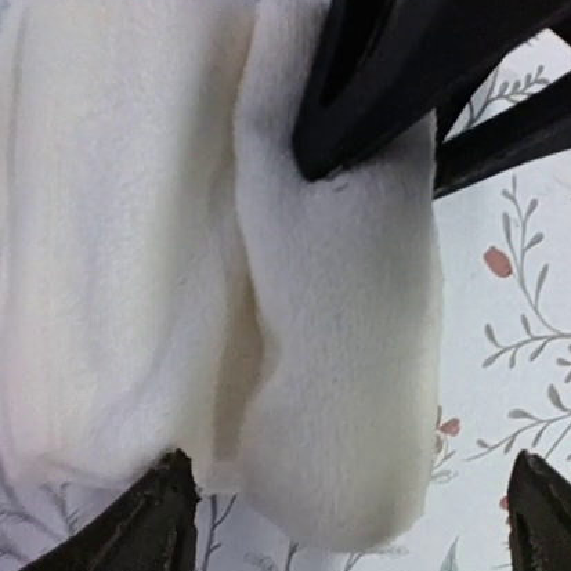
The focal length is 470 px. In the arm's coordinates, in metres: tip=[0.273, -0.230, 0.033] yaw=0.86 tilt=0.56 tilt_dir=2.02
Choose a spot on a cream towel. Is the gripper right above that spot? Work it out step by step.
Cream towel: at (109, 342)
Where the gripper would land: (352, 481)
Offset right in the image ≈ -0.054 m
Offset up in the image ≈ 0.030 m
Image right, in the arm's axes = (cos(yaw), sin(yaw)) = (cos(0.86), sin(0.86)) = (0.652, 0.758)
Image up, in the arm's axes = (-sin(yaw), cos(yaw)) = (-0.758, 0.652)
Move = offset right × image right + offset up × image up = -0.054 × (0.652, 0.758) + 0.030 × (-0.758, 0.652) = (-0.058, -0.021) m
Target = tip + move = (0.273, -0.230) + (-0.058, -0.021) = (0.215, -0.251) m
Distance to move = √((-0.058)² + (-0.021)²) = 0.062 m
Lined up (within 0.02 m)? 0.062 ≥ 0.02, so no
